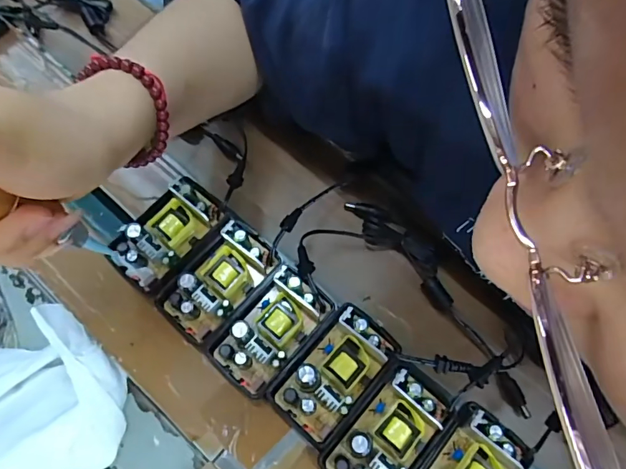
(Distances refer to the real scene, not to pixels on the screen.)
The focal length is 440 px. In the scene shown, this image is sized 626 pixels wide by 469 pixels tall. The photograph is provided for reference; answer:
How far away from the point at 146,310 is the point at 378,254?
188 millimetres

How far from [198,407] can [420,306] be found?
0.603 feet

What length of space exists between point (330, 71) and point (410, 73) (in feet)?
0.174

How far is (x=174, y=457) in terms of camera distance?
1.049ft

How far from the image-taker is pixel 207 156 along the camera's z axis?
0.412 m

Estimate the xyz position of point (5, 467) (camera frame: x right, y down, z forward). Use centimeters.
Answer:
(-19.6, 14.9, 28.3)

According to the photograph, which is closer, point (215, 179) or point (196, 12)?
point (196, 12)

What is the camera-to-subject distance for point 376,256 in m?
0.375

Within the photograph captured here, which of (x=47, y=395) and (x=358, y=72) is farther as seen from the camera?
(x=47, y=395)

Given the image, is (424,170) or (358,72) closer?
(358,72)

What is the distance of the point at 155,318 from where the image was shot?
30.2cm

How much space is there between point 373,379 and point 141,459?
18.1 centimetres

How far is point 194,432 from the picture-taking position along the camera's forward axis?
0.917 ft

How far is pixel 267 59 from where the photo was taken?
319mm

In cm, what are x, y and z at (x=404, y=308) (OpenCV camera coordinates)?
(7.4, 6.0, 35.9)

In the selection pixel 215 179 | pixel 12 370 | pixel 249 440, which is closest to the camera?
pixel 249 440

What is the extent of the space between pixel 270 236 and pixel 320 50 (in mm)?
175

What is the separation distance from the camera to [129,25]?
0.455 meters

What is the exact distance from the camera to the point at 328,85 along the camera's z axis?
0.277 m

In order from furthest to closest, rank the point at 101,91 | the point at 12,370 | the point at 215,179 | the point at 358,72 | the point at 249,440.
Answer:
1. the point at 215,179
2. the point at 12,370
3. the point at 249,440
4. the point at 358,72
5. the point at 101,91

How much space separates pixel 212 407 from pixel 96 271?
14.0cm

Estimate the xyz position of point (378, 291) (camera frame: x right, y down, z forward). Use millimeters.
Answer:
(54, 47, 366)

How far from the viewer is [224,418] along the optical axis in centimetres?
28.5
